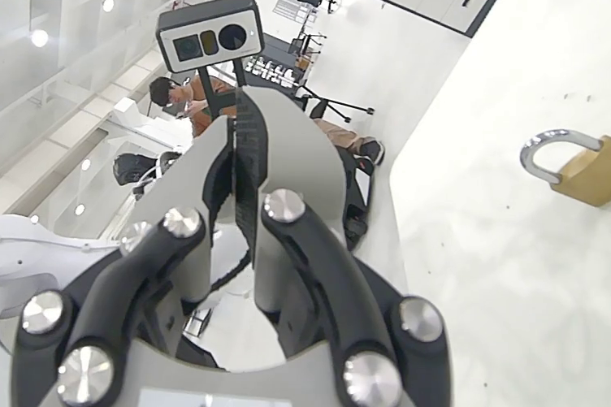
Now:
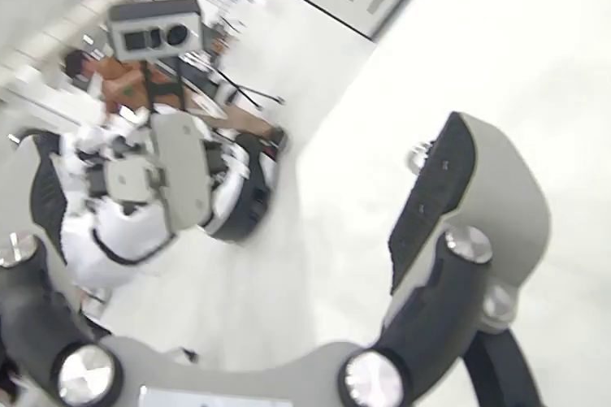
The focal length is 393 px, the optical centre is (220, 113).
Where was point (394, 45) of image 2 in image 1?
[493, 30]
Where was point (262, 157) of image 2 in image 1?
[358, 172]
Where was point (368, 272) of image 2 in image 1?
[486, 299]
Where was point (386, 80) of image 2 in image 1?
[486, 71]
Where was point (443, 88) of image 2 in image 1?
[558, 72]
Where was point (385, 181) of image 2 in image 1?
[494, 189]
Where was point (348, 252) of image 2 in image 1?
[453, 275]
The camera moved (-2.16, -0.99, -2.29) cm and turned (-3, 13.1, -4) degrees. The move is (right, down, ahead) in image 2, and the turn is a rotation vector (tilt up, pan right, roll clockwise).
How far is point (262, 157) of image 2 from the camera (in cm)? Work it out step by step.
Match in image 1: (358, 172)
Lens distortion: small
Without the rotation = (358, 172) rotated by (3, -13.1, 4) degrees = (259, 155)
Shift in x = 259 - 262 = -3 px, too small to triangulate
Estimated depth ≈ 260.2 cm
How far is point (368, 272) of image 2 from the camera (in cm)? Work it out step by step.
Match in image 1: (486, 299)
Lens distortion: too large to triangulate
Estimated depth ≈ 36.2 cm
